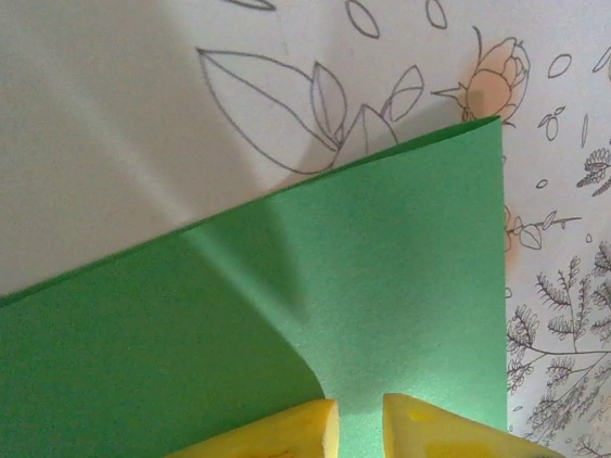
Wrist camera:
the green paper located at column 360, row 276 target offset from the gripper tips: Right by 0 cm, up by 3 cm and forward by 0 cm.
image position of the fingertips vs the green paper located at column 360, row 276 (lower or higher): Lower.
